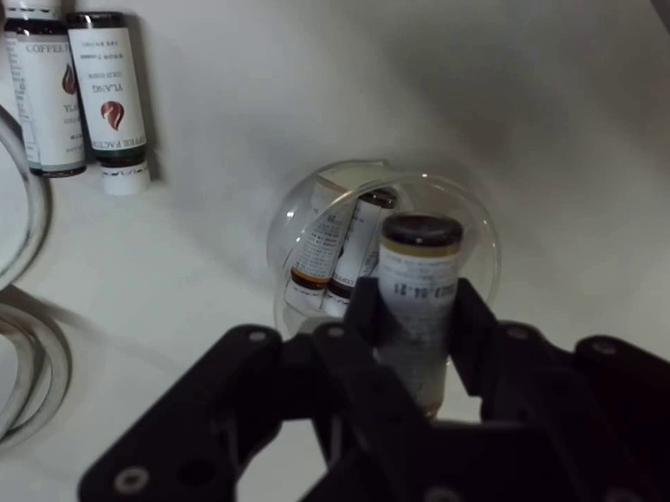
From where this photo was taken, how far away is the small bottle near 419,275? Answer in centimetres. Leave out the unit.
15.2
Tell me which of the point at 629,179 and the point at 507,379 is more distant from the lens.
point at 629,179
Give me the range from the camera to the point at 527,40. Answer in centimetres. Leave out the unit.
29.6
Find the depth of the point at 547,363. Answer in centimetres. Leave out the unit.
11.5
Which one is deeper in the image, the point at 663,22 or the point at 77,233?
point at 663,22
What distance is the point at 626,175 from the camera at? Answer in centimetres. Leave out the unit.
36.6
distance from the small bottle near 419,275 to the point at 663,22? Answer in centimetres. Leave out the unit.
28.7
